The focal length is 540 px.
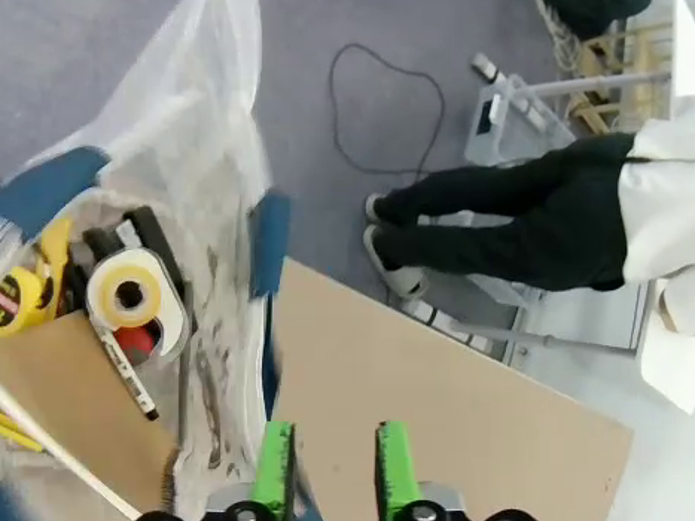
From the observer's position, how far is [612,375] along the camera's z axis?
6.013ft

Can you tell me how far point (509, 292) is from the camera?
219.3cm

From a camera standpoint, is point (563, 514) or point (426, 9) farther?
point (426, 9)

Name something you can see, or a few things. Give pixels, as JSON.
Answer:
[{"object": "marker", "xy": [125, 368]}, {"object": "bag", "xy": [130, 307]}, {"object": "yellow tape measure", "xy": [11, 298]}]

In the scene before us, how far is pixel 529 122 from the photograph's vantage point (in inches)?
86.72

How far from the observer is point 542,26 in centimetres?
250.2

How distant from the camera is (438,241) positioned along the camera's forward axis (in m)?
1.396

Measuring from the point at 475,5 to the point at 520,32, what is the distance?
13.24 inches

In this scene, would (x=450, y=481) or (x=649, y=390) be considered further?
(x=649, y=390)

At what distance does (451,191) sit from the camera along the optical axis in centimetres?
142.9

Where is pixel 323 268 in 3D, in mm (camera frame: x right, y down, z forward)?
(-75, 25, 1693)

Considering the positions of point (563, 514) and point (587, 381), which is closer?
point (563, 514)

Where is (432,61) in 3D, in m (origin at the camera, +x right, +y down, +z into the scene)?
(0.326, -0.775, 1.991)

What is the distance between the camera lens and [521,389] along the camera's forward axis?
0.755 meters

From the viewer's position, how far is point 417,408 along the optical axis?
63.6 centimetres

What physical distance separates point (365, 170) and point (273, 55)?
487 millimetres

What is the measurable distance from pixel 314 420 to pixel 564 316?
189.1cm

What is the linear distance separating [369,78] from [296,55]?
0.292 meters
